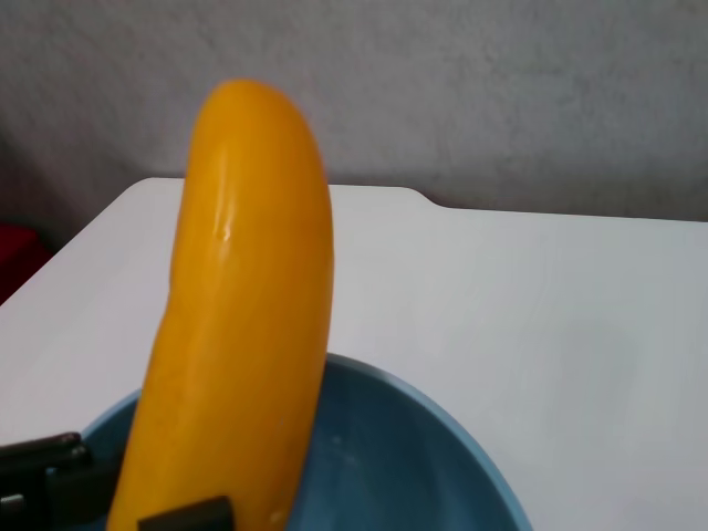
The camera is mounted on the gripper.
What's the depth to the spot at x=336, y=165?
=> Roughly 64.6 centimetres.
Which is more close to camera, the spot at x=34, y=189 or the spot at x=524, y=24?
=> The spot at x=524, y=24 sits closer.
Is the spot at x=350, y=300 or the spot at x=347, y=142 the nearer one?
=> The spot at x=350, y=300 is closer.
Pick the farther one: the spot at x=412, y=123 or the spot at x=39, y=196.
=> The spot at x=39, y=196 is farther.
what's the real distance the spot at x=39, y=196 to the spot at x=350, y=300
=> Somewhere around 75.6 centimetres.
